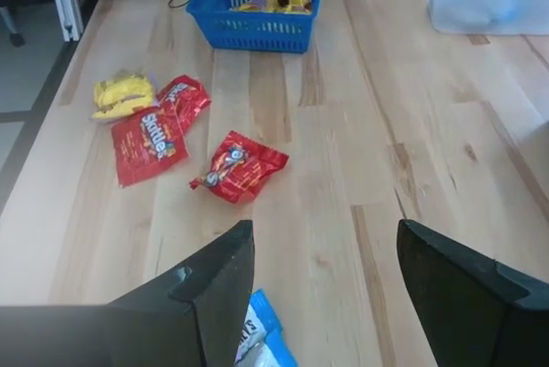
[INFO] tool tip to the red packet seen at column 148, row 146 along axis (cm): 23
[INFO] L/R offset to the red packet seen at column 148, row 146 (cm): 17 to the left
